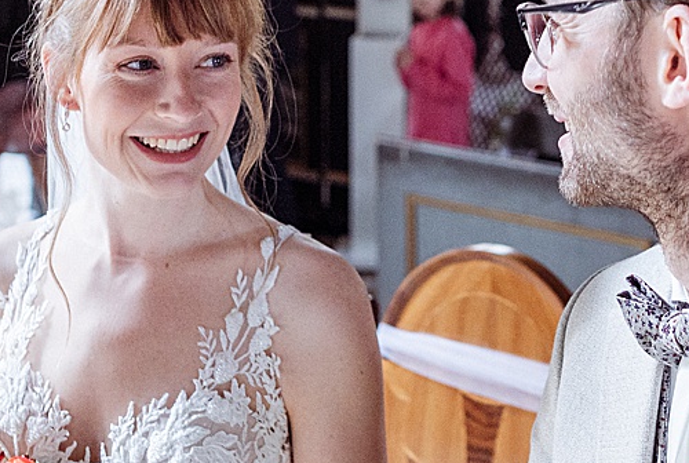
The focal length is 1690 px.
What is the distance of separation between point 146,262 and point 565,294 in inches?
44.5

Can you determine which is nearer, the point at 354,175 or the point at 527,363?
the point at 527,363

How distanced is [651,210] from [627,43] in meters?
0.15

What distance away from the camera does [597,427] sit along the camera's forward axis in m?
1.51

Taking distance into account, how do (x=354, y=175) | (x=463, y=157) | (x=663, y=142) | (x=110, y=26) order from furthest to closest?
(x=354, y=175) > (x=463, y=157) > (x=110, y=26) > (x=663, y=142)

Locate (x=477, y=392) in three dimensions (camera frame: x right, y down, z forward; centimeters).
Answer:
(23, 28, 293)

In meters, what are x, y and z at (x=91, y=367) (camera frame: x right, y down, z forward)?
(-0.28, 0.15, 1.89)

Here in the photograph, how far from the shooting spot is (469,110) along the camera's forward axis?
7.57 metres

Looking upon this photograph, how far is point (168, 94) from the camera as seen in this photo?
176cm

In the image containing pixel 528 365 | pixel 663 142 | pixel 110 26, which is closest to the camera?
pixel 663 142

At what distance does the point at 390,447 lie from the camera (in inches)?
123

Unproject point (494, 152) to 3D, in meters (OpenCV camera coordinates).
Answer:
(0.53, -0.28, 6.01)

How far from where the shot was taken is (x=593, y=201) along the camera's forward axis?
1.43 meters

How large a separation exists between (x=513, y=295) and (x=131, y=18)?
4.36 ft

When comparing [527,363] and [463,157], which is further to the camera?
[463,157]

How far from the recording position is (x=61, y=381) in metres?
1.90

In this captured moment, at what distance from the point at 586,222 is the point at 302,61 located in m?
3.94

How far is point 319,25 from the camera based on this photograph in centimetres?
873

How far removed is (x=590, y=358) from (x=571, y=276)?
11.6ft

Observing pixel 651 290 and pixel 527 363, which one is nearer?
pixel 651 290

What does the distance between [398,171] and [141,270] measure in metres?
3.75

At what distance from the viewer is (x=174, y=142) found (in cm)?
178

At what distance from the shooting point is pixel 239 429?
185cm
